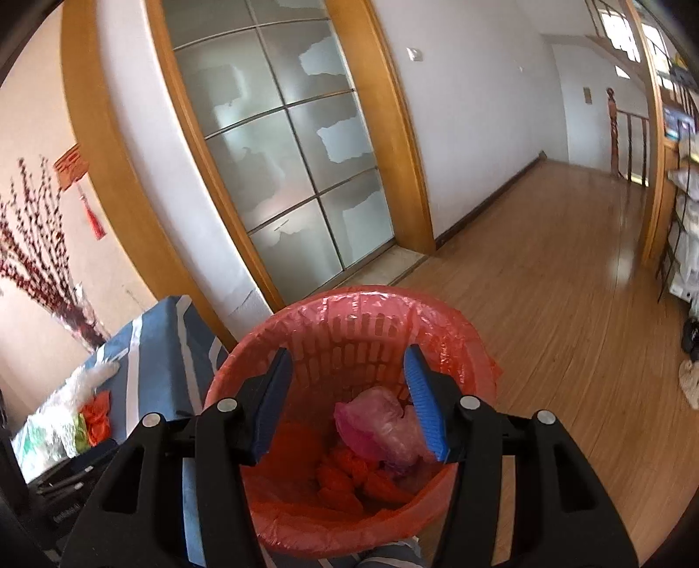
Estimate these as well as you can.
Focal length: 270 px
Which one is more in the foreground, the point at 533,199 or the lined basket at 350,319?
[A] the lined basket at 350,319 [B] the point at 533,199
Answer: [A] the lined basket at 350,319
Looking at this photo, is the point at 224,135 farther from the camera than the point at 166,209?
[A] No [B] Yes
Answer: [B] Yes
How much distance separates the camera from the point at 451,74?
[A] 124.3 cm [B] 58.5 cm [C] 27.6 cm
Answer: [A] 124.3 cm
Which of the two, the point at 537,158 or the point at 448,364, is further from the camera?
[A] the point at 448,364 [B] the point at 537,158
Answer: [B] the point at 537,158
